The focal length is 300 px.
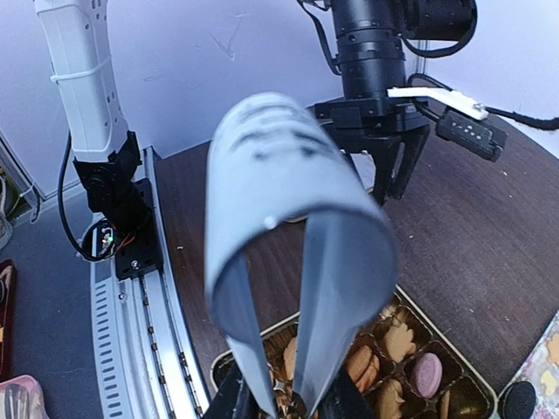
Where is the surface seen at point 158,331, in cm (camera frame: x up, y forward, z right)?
(-14.2, 29.9, -14.4)

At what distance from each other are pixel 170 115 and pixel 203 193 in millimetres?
213

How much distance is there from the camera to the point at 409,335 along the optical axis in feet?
0.757

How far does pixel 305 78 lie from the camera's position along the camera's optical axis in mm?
602

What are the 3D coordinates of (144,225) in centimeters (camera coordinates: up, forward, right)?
(-2.7, 40.3, -20.5)

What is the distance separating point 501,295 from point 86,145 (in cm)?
50.2

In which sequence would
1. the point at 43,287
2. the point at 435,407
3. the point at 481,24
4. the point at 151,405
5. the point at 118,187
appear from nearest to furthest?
the point at 435,407, the point at 151,405, the point at 118,187, the point at 43,287, the point at 481,24

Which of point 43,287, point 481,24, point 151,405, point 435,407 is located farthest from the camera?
point 481,24

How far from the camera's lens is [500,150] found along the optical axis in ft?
0.556

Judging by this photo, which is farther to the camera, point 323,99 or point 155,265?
point 323,99

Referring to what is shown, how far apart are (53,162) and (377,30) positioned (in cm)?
61.5

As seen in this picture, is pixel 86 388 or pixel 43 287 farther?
pixel 43 287

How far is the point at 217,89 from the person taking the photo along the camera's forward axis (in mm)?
550

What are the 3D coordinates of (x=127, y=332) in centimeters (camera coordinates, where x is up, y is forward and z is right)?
(-14.8, 29.6, -18.6)

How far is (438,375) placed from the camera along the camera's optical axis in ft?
0.640

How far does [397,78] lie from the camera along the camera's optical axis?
21.1 cm

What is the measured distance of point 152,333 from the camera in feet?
0.994

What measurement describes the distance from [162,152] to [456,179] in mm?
561

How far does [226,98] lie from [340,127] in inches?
16.36

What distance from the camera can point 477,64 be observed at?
538mm

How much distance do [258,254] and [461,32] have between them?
0.326m

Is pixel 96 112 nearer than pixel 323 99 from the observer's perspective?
Yes

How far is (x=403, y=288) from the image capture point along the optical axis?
11.96 inches
